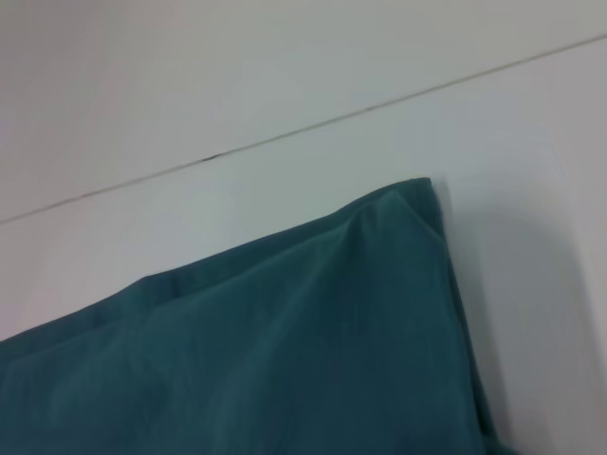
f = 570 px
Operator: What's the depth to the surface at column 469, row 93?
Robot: 317 mm
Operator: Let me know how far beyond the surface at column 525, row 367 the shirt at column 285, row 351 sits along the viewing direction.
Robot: 37 mm
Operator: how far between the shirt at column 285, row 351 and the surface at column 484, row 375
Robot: 89 mm
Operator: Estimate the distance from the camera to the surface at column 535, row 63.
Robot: 308 mm
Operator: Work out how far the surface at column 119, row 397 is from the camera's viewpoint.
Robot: 309 mm
